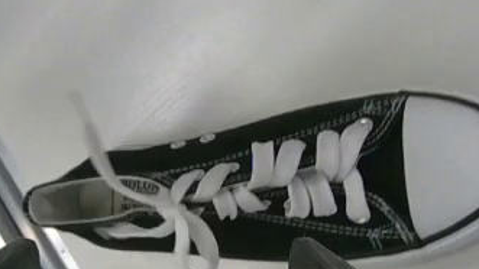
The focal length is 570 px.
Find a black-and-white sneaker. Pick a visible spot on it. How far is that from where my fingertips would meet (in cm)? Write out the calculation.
Where the fingertips would meet: at (163, 251), depth ≈ 14.9 cm
Black-and-white sneaker: at (398, 177), depth ≈ 27.0 cm
Forward = object depth - fingertip depth = 27.0 - 14.9 = 12.1 cm
Right of the fingertips ≈ 10.9 cm
Down from the fingertips ≈ -1.9 cm
Distance = √(forward² + right² + down²) = √(12.1² + 10.9² + (-1.9)²) = 16.4 cm
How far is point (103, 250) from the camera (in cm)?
38.5
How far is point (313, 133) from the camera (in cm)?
29.6
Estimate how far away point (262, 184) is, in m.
0.29
